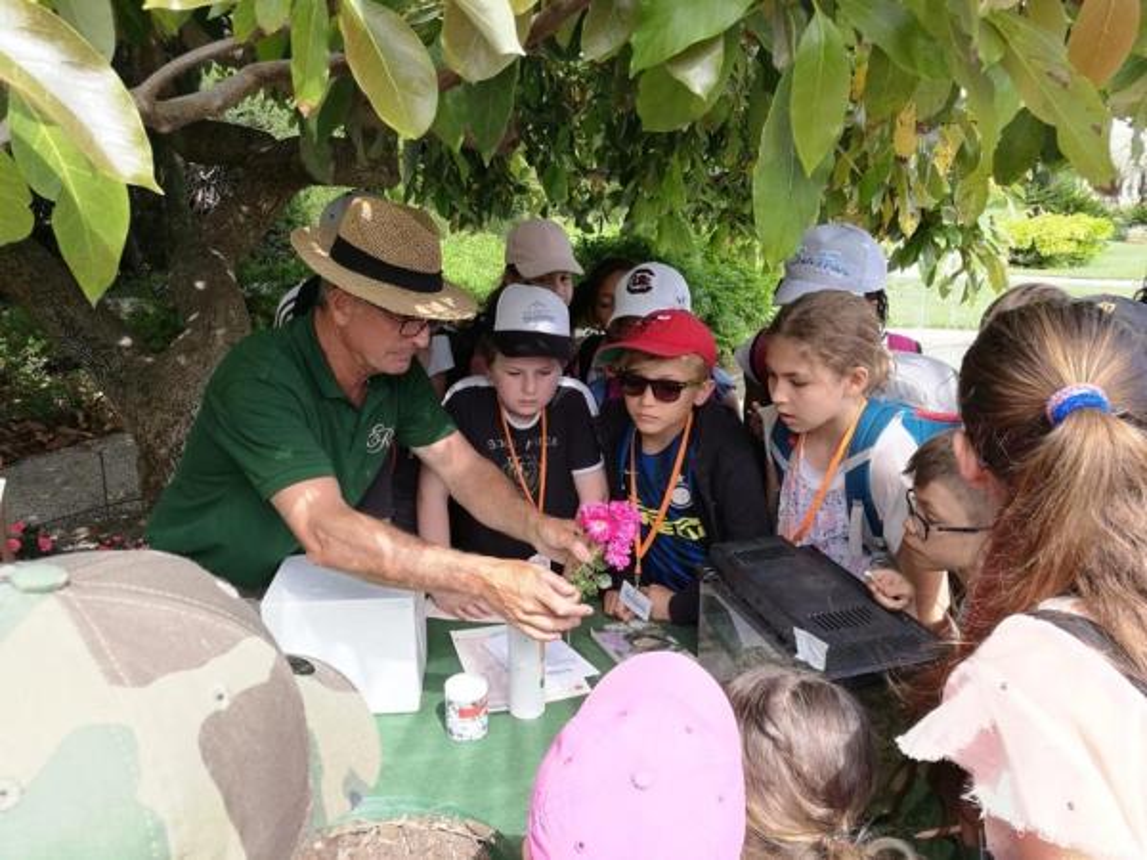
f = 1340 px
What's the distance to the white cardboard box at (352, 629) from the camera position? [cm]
202cm
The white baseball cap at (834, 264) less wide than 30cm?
Yes
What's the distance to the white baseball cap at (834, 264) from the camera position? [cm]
280cm
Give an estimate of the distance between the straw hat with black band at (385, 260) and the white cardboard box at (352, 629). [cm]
61cm
